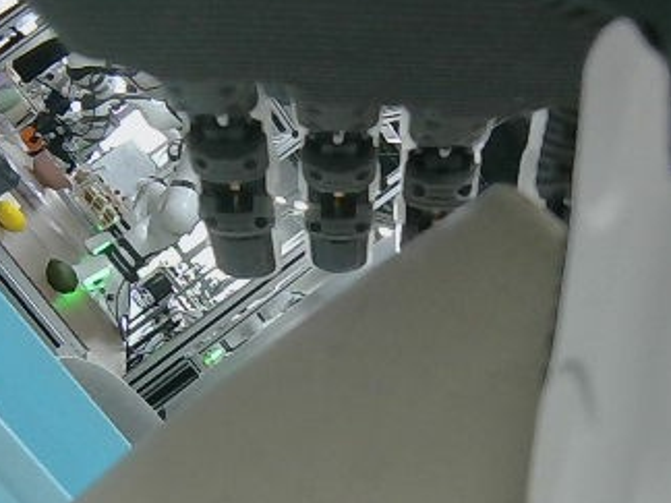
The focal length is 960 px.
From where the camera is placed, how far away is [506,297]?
105mm

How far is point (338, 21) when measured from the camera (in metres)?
0.086

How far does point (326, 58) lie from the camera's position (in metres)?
0.091

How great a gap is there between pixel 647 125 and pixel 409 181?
0.115 meters

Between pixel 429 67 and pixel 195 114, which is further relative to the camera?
pixel 195 114

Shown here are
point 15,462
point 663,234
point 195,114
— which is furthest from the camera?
point 15,462

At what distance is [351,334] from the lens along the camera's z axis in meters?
0.111

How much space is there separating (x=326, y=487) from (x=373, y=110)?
2.72 inches

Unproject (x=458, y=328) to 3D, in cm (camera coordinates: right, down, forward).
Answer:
(1.4, 0.9, 10.6)

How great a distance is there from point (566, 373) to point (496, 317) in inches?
0.90

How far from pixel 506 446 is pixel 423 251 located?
0.024 metres

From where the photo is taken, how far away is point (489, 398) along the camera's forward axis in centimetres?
10.4

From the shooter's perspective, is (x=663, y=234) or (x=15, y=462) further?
(x=15, y=462)

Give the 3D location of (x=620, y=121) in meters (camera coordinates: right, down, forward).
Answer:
(0.023, -0.010, 0.077)

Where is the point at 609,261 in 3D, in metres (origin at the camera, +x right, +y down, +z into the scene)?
(0.022, 0.001, 0.078)

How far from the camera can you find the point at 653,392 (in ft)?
0.252

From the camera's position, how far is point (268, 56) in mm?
91

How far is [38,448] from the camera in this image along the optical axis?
0.650m

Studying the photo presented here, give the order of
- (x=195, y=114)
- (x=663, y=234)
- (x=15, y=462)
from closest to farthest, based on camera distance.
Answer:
(x=663, y=234) → (x=195, y=114) → (x=15, y=462)

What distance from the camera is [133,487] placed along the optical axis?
11.9 centimetres

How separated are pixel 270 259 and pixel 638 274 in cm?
14.1
